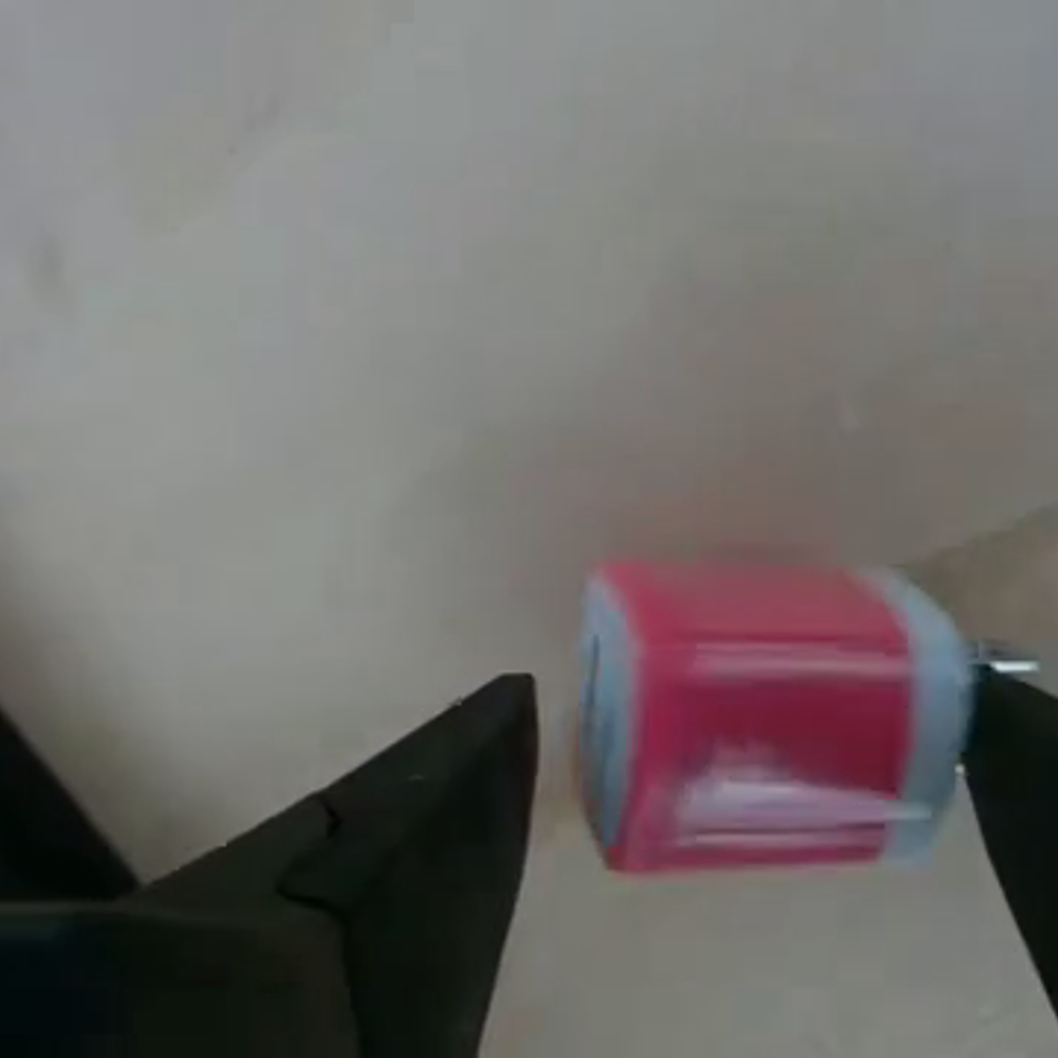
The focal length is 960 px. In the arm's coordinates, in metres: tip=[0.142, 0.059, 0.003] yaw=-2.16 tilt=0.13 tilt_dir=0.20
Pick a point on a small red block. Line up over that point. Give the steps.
Small red block: at (771, 715)
Spot straight below the gripper: (745, 707)
Gap right in the image ≈ 0.003 m
Gap up in the image ≈ 0.007 m
Image right, in the arm's axes = (cos(yaw), sin(yaw)) = (cos(-2.16), sin(-2.16)) = (-0.556, -0.831)
Image up, in the arm's axes = (-sin(yaw), cos(yaw)) = (0.831, -0.556)
Move = gap right · image right + gap up · image up = 0.003 · (-0.556, -0.831) + 0.007 · (0.831, -0.556) = (0.004, -0.006) m
Goal = tip + move = (0.142, 0.059) + (0.004, -0.006) = (0.146, 0.053) m
Distance to move = √(0.004² + (-0.006)²) = 0.007 m
Already lined up (within 0.02 m)? 0.007 < 0.02, so yes
